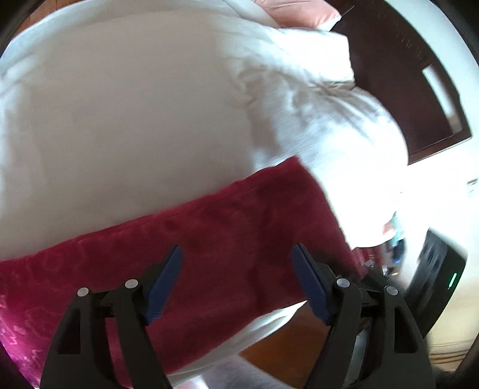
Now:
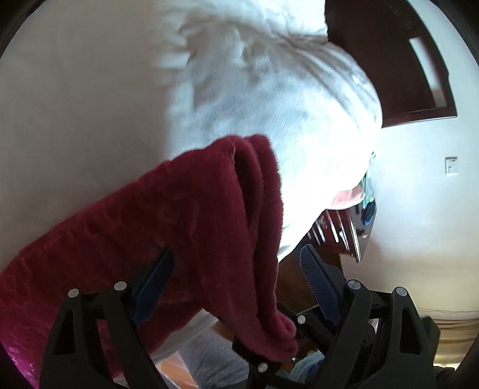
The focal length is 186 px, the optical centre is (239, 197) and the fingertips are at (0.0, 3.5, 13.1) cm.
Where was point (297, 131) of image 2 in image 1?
[337, 168]
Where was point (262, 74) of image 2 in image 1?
[309, 119]
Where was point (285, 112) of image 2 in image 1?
[327, 151]
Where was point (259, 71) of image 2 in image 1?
[307, 117]
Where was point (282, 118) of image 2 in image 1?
[325, 156]
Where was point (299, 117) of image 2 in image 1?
[338, 155]
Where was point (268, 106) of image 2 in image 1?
[315, 145]
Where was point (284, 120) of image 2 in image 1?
[327, 158]
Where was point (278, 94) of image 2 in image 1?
[322, 136]
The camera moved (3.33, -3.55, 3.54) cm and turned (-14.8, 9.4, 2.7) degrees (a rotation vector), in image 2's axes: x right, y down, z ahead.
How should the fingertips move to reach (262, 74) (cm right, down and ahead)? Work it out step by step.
Match in image 1: (309, 119)
Lens distortion: too large to triangulate
Estimated depth: about 22.3 cm
Right of the camera: about 3.3 cm
Down from the camera: about -17.7 cm
Offset = (right, down, depth) - fingertips = (3.3, -17.7, 22.3) - (0.0, 3.5, 13.1) = (3.3, -21.2, 9.2) cm
Between the fingers? no
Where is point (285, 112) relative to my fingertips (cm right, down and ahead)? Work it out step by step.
Match in image 1: (327, 151)
Lens distortion: too large to triangulate
Estimated depth: about 25.4 cm
Right of the camera: about 7.0 cm
Down from the camera: about -12.9 cm
Offset = (right, down, depth) - fingertips = (7.0, -12.9, 25.4) - (0.0, 3.5, 13.1) = (7.0, -16.4, 12.3) cm
Between the fingers? no
